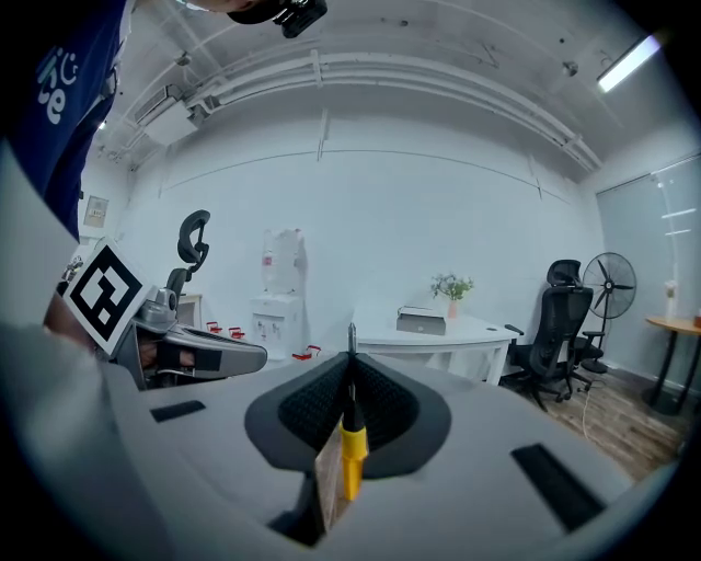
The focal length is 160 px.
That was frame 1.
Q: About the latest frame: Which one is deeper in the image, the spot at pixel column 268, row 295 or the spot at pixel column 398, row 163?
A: spot at pixel column 398, row 163
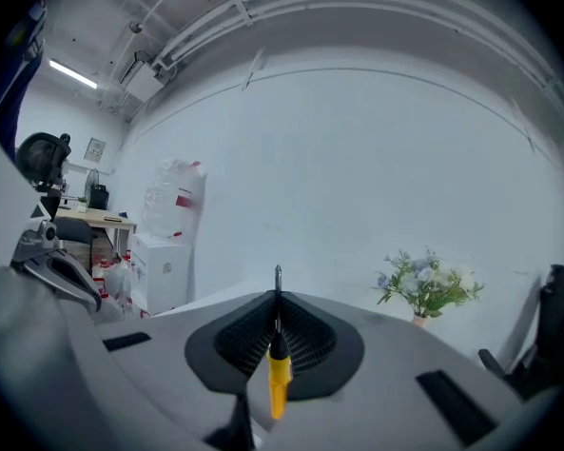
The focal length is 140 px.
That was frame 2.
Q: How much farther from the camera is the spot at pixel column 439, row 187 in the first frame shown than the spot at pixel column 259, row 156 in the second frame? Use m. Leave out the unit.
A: 0.52
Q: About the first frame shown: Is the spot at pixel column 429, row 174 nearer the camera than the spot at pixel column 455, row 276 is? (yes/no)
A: no
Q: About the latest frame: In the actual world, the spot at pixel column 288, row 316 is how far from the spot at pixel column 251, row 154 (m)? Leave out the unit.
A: 0.84
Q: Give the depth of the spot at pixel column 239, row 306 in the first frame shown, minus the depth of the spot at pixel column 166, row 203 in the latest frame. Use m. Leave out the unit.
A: 0.70
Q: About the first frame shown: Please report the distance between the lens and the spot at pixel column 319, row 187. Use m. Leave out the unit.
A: 1.35
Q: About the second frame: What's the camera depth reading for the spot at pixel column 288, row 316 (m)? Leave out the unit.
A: 0.09
